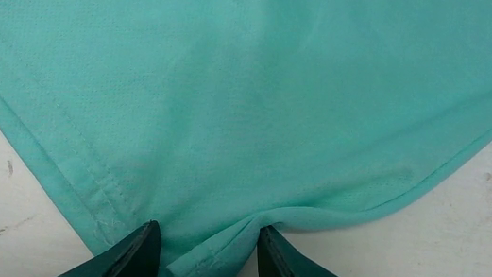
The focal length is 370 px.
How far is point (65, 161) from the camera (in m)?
0.147
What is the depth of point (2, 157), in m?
0.150
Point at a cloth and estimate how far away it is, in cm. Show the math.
Pixel: (218, 95)
Edges: (8, 138), (491, 138)
Apparent size = 491 − 8 = 483 px
Actual size ≈ 20.8 cm
Depth = focal length × actual size / apparent size = 370 × 20.8 / 483 = 15.9 cm
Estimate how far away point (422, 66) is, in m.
0.162
